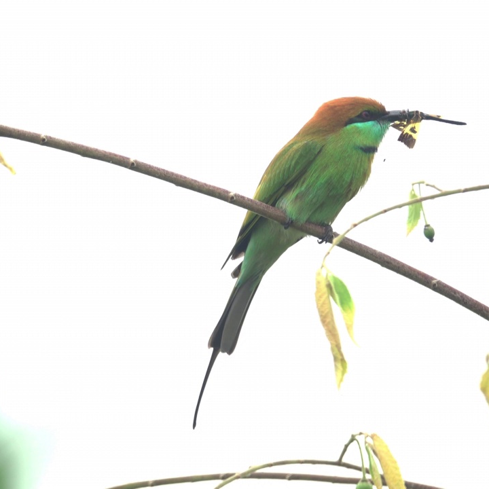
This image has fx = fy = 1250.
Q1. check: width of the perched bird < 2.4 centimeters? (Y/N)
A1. N

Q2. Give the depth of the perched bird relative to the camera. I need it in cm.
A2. 60.7 centimeters

